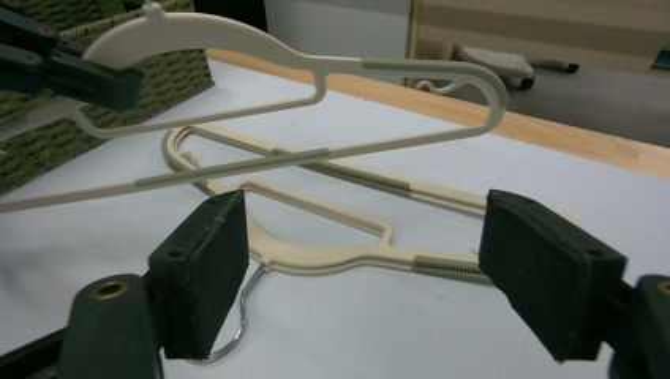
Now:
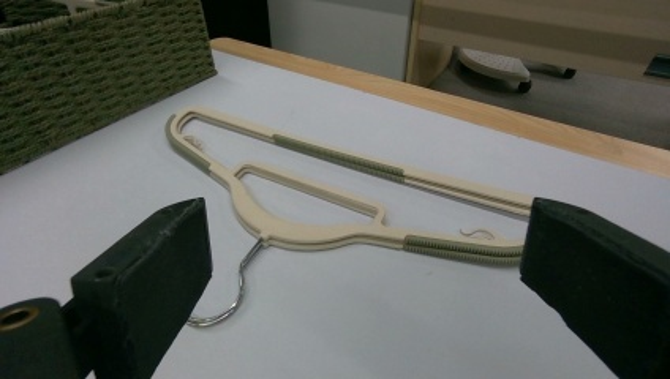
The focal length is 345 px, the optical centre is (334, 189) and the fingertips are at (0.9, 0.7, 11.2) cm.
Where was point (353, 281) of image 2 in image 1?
[361, 308]
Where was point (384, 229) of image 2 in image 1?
[392, 250]
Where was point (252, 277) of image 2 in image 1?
[254, 306]
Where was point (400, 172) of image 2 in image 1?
[407, 187]
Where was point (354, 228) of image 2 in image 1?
[361, 249]
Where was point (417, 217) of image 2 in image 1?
[427, 235]
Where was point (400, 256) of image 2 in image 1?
[410, 279]
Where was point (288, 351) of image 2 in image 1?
out of view
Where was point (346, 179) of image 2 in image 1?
[351, 195]
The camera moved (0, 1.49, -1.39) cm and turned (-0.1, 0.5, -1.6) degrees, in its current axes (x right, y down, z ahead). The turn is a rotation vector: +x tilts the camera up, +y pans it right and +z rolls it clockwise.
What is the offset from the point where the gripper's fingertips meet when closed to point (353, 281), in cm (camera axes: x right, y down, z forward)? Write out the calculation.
In image 1: (361, 308)
Lens distortion: small
Corrected for the turn = (361, 308) rotated by (0.1, -0.5, 1.6) degrees = (355, 308)
Disparity in y = 308 - 281 = 27 px
Pixels from centre = 308 - 189 = 119 px
Depth = (focal length * move down - pixels from centre * move ahead) / disparity = (345 * 1.49 - 119 * (-1.39)) / 27 = (514.05 - (-165.41)) / 27 = 679.46 / 27 = 25.2 cm
Right of the camera = (x - centre x) * depth / focal length = (353 - 334) * 25.2 / 345 = 1.4 cm
Down from the camera = (y - centre y) * depth / focal length = (281 - 189) * 25.2 / 345 = 6.7 cm
Offset = (right, down, depth) - fingertips = (1.4, 6.7, 25.2) - (0.9, 0.7, 11.2) = (0.5, 6.0, 14.0) cm
Between the fingers? no
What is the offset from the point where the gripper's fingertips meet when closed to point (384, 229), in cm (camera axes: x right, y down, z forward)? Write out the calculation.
In image 1: (392, 250)
Lens distortion: small
Corrected for the turn = (392, 250) rotated by (0.1, -0.5, 1.6) degrees = (387, 251)
Disparity in y = 251 - 229 = 22 px
Pixels from centre = 251 - 189 = 62 px
Depth = (focal length * move down - pixels from centre * move ahead) / disparity = (345 * 1.49 - 62 * (-1.39)) / 22 = (514.05 - (-86.18)) / 22 = 600.23 / 22 = 27.3 cm
Right of the camera = (x - centre x) * depth / focal length = (384 - 334) * 27.3 / 345 = 4.0 cm
Down from the camera = (y - centre y) * depth / focal length = (229 - 189) * 27.3 / 345 = 3.2 cm
Offset = (right, down, depth) - fingertips = (4.0, 3.2, 27.3) - (0.9, 0.7, 11.2) = (3.1, 2.5, 16.1) cm
Between the fingers? no
